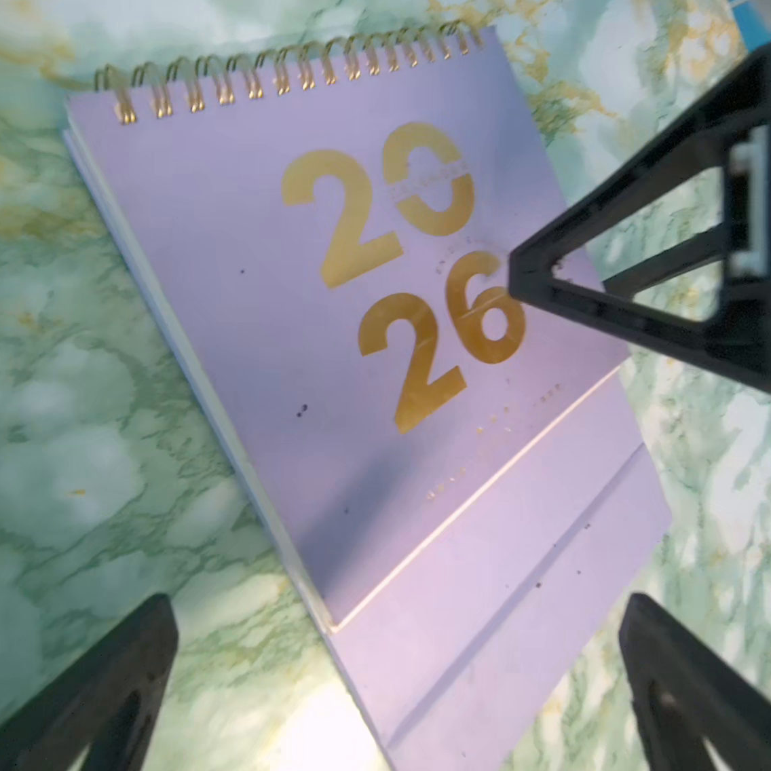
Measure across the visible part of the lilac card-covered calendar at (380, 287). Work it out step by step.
Physical size ≈ 22.2 cm
Opposite edges: (262, 53), (571, 663)
Size in pixels = √((571 - 262)² + (663 - 53)²) = 684 px
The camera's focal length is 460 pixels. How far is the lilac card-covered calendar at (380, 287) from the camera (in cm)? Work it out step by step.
Distance from the camera = focal length · physical size / size in pixels = 460 · 22.2 / 684 = 14.9 cm
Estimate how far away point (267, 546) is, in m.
0.124
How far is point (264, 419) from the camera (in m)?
0.122
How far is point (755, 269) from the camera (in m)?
0.093
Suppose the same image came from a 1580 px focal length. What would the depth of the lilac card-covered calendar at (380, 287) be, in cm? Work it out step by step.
Distance from the camera = focal length · physical size / size in pixels = 1580 · 22.2 / 684 = 51.3 cm
